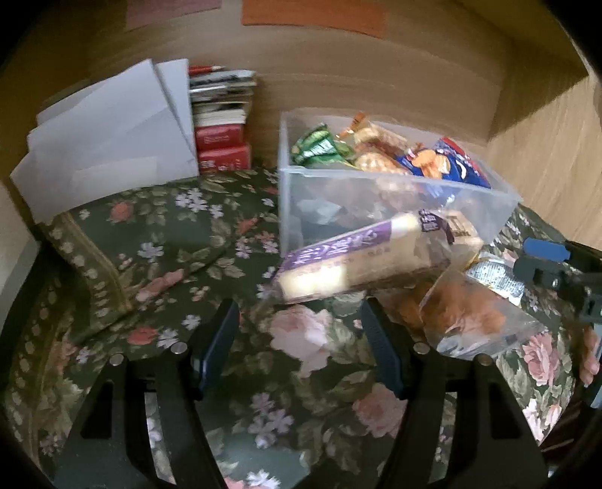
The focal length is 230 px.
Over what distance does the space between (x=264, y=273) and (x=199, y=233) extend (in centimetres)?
6.8

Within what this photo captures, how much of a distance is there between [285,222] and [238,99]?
0.153m

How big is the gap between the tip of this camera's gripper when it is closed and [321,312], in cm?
2.6

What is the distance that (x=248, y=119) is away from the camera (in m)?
0.306

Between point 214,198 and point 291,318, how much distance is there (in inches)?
4.95

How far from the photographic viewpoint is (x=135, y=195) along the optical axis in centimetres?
16.5

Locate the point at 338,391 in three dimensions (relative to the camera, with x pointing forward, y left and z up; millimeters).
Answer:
(103, -20, -79)

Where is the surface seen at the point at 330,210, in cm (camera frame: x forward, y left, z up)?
(15.6, -2.1, 2.2)

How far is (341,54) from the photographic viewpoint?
249 mm

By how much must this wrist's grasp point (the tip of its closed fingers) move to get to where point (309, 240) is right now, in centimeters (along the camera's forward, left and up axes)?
(4.8, -0.7, 3.7)

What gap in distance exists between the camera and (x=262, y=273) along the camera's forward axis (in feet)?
0.559

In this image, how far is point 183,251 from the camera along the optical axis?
0.575 ft

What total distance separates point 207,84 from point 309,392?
267 millimetres

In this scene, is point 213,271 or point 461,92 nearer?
point 213,271

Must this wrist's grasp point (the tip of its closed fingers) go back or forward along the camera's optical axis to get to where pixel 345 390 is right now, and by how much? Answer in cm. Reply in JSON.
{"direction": "back", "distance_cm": 2.7}

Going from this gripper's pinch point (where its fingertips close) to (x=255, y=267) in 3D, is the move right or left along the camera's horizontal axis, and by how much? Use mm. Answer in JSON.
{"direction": "left", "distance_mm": 34}

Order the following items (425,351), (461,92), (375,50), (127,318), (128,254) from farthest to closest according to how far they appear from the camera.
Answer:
1. (461,92)
2. (375,50)
3. (128,254)
4. (127,318)
5. (425,351)

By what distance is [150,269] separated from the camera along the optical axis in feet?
0.519

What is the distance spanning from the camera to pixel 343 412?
0.092 meters

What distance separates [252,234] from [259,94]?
0.224 m

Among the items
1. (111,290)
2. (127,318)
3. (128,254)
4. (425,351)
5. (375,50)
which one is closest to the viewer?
(425,351)

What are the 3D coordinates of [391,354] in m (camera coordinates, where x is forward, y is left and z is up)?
(0.071, -0.032, -0.040)

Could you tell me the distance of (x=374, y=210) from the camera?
0.159 meters

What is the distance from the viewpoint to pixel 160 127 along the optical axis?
0.580ft

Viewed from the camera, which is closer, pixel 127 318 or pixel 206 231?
pixel 127 318

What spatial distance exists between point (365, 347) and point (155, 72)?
0.922ft

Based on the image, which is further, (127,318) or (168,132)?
(168,132)
